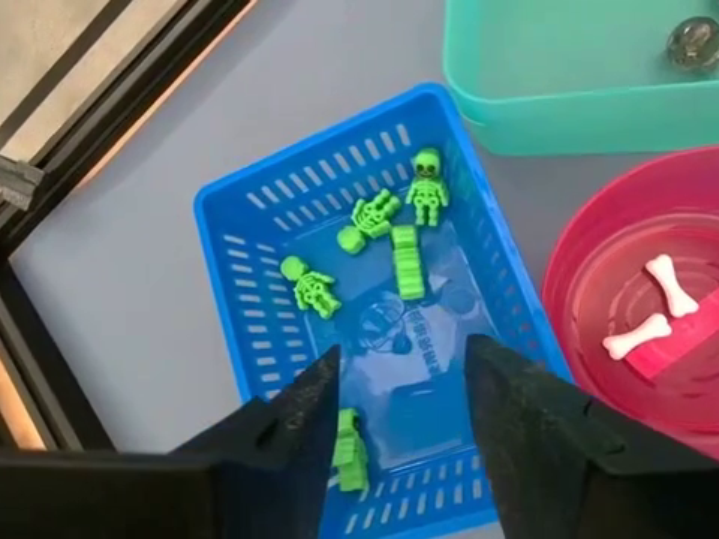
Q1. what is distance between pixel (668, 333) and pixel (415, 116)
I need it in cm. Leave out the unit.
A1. 13.2

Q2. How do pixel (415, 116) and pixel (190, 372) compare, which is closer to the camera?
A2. pixel (415, 116)

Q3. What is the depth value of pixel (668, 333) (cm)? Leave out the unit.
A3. 19.4

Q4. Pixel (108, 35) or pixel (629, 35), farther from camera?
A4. pixel (108, 35)

